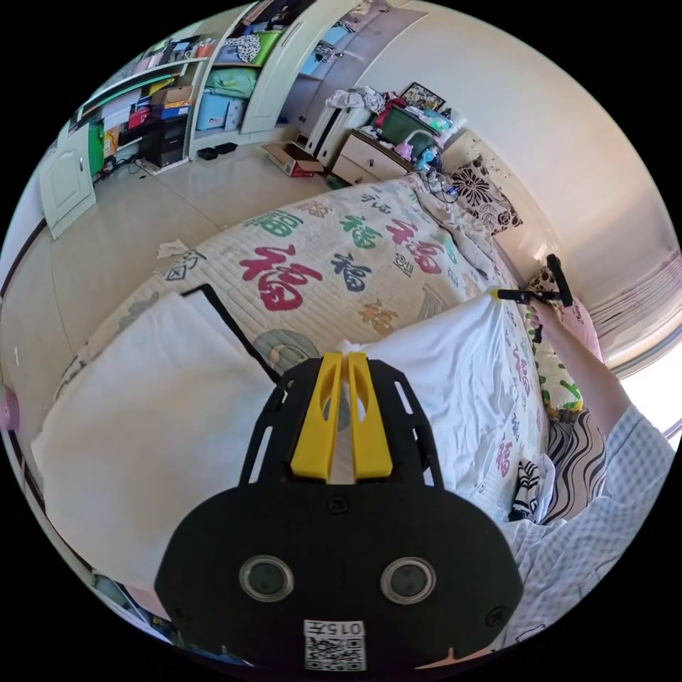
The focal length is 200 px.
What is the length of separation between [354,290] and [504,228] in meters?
1.595

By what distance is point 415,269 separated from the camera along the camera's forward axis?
43.4 cm

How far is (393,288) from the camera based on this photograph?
36.5 centimetres

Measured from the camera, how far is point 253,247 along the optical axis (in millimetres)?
261

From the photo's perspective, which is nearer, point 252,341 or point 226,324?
point 226,324

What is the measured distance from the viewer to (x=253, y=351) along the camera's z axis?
0.582 ft

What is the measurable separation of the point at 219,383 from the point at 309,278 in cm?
21.1

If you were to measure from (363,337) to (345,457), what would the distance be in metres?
0.165

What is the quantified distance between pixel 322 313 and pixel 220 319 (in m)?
0.147

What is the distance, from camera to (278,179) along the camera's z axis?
1026mm

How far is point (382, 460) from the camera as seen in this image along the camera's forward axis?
62 mm

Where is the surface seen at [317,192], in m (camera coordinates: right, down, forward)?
(-0.175, -1.074, 1.137)

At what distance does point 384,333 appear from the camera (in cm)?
30.9

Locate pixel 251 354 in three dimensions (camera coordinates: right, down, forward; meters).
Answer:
(-0.084, 0.007, 0.172)

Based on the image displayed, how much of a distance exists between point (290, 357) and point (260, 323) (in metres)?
0.057

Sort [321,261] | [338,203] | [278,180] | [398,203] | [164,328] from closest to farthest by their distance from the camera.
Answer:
1. [164,328]
2. [321,261]
3. [338,203]
4. [398,203]
5. [278,180]

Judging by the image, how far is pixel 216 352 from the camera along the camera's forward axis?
12.9 centimetres

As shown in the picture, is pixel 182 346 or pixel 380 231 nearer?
pixel 182 346

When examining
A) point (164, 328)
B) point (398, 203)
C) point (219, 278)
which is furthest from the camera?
point (398, 203)

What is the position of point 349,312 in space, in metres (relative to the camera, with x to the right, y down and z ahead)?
(0.011, -0.053, 0.302)

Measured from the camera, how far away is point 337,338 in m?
0.275

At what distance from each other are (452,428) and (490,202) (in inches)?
60.31

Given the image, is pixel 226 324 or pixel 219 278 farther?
pixel 219 278
